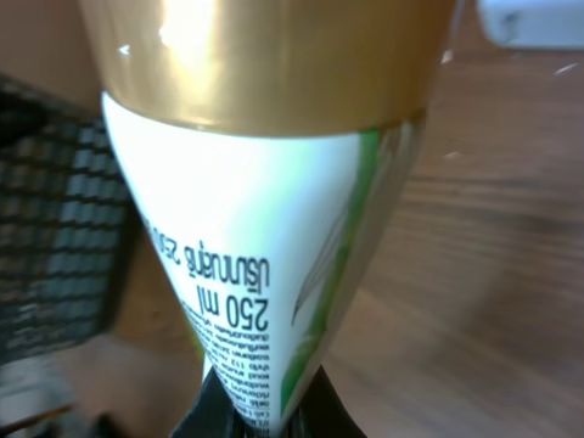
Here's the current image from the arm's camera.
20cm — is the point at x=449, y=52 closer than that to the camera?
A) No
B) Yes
A
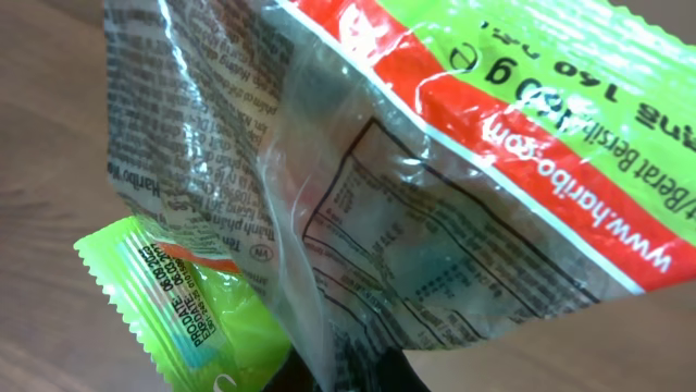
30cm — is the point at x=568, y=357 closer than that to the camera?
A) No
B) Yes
A
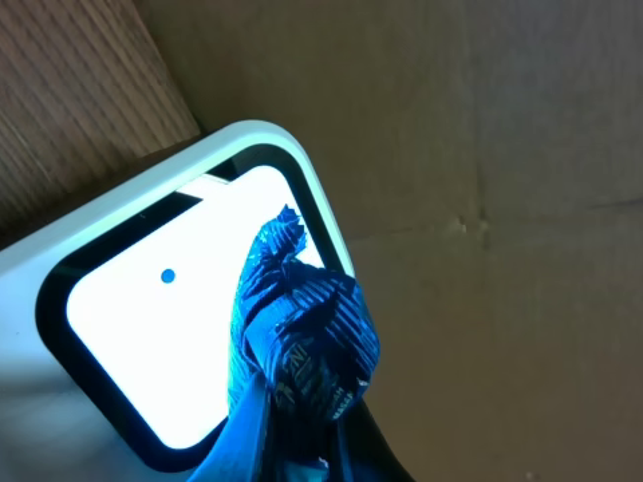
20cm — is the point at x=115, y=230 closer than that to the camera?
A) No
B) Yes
B
